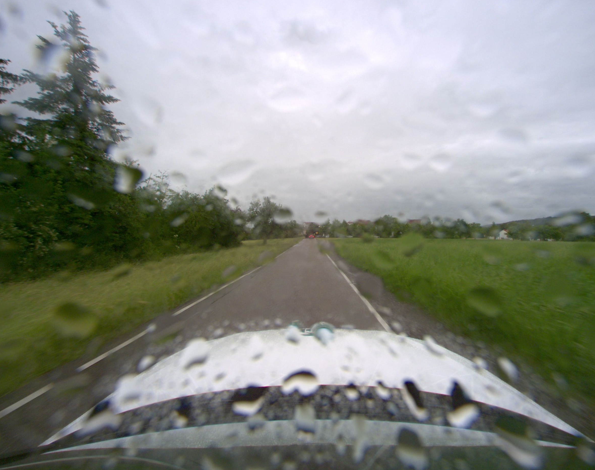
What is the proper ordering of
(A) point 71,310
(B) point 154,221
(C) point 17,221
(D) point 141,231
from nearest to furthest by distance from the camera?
(A) point 71,310, (C) point 17,221, (D) point 141,231, (B) point 154,221

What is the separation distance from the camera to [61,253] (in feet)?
40.5

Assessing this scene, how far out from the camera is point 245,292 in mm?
7121

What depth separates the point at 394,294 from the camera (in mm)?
6505

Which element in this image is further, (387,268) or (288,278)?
(288,278)

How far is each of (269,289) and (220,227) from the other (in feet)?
75.8

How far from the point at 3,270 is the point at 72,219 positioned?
362cm

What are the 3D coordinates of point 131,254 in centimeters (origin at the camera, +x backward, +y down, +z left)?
(-1715, 130, 1120)

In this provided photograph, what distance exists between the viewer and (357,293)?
677 centimetres

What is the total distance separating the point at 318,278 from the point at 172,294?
4782mm

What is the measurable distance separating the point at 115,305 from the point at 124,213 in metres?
11.7

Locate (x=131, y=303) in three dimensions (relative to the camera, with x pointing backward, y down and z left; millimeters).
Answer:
(-4670, 1250, 3044)

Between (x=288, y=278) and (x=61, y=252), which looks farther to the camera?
(x=61, y=252)

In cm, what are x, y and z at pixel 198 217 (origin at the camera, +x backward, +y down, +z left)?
(-2449, -167, 959)

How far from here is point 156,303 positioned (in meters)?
6.22

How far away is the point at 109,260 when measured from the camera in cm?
1525

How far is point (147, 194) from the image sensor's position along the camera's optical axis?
19.7 meters

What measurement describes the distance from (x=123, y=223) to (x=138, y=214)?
2542mm

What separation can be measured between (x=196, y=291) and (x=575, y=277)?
30.9 ft

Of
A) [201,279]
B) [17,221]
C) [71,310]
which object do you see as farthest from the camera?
[17,221]

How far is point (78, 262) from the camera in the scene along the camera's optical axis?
44.2 ft

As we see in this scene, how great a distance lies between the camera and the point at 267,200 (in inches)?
1655

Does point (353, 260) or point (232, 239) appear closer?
point (353, 260)
